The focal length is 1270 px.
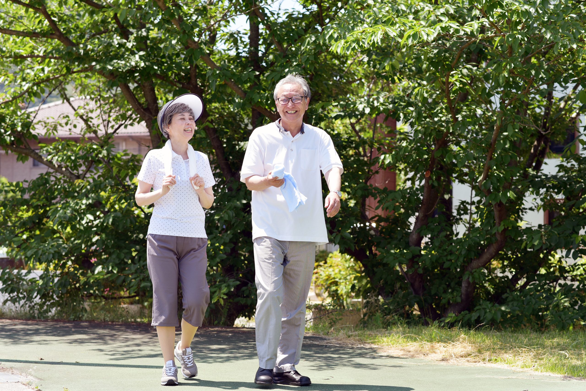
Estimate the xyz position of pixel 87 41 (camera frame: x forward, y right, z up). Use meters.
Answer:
(14.58, -2.36, 1.77)

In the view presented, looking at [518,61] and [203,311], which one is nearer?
[203,311]

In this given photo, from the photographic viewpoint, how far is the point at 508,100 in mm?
12086

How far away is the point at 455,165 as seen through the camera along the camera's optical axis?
543 inches

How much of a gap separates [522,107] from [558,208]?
5.50 ft

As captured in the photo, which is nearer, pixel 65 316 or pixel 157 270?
pixel 157 270

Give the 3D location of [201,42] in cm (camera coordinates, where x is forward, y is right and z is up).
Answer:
(1359, -98, 163)

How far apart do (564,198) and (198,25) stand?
4.40 metres

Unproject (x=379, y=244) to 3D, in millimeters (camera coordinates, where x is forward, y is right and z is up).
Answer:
(14547, 995, -561)

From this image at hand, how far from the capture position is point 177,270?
7.94 meters

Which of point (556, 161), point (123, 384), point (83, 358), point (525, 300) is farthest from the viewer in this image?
point (556, 161)

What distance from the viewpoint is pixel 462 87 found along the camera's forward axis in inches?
469

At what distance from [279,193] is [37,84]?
898cm

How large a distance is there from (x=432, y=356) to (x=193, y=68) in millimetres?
5634

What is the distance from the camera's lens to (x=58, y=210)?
14.3 m

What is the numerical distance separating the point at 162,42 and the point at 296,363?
6525 millimetres

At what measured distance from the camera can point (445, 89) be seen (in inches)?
485

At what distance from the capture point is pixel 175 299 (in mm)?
7895

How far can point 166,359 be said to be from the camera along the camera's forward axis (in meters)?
7.76

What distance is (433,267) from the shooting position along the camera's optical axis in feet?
47.5

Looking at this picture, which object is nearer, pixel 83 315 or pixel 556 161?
pixel 83 315

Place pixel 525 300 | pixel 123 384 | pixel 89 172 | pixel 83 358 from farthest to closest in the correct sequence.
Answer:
pixel 89 172 → pixel 525 300 → pixel 83 358 → pixel 123 384

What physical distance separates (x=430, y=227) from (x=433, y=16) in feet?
14.1
